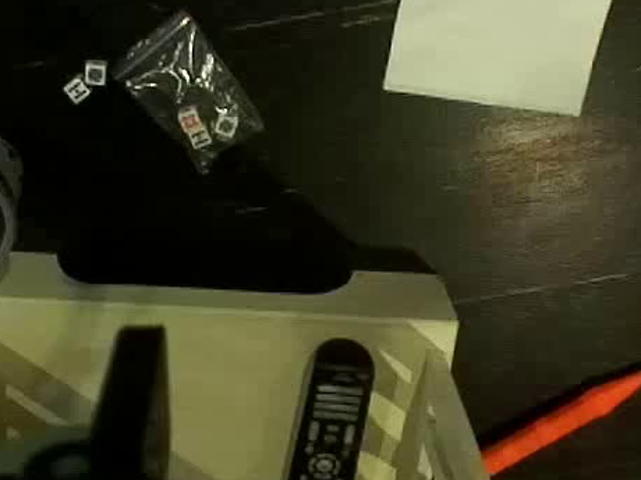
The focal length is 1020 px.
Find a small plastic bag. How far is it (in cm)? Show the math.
Location: (174, 77)
Endpoints: (145, 39), (229, 146)
Size in the image = √((229 - 145)² + (146 - 39)²) = 136 px
Real size ≈ 11.1 cm
Depth = focal length · real size / size in the image = 1020 · 11.1 / 136 = 83.2 cm
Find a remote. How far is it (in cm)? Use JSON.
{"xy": [336, 397], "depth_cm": 82.2}
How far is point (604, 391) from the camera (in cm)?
91.6
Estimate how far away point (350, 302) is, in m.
0.843
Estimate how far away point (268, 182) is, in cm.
86.4
